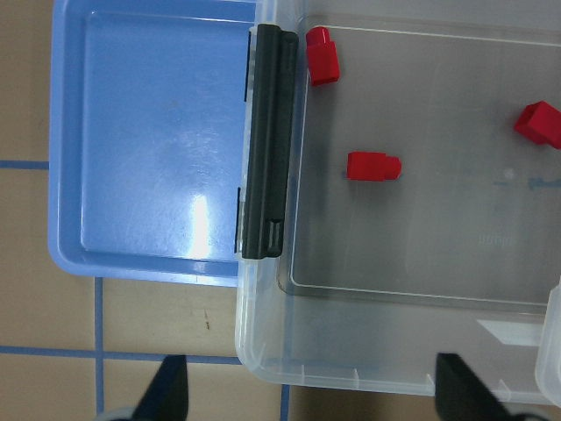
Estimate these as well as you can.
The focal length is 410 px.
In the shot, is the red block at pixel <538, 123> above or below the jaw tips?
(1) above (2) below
1
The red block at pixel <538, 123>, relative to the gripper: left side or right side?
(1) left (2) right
2
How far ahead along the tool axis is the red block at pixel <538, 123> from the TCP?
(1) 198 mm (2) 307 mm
2
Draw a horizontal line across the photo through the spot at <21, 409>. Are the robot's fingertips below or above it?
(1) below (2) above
2
